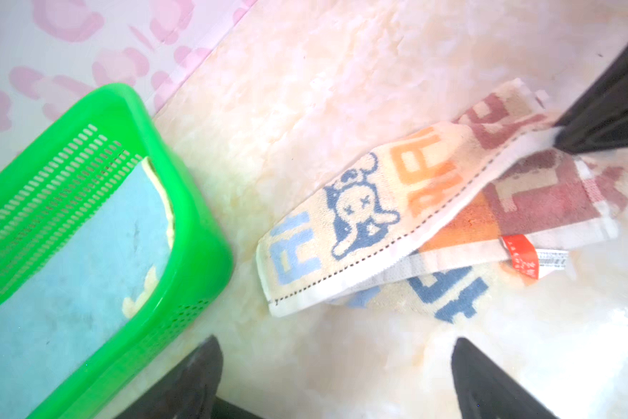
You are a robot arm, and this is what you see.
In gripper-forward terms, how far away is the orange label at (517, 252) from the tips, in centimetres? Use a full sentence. Projected onto the approach axis, the distance from the fingertips to the orange label at (517, 252) comes to 7.4 centimetres.
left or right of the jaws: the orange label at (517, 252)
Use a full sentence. From the hand's current position, the orange label at (517, 252) is to the right.
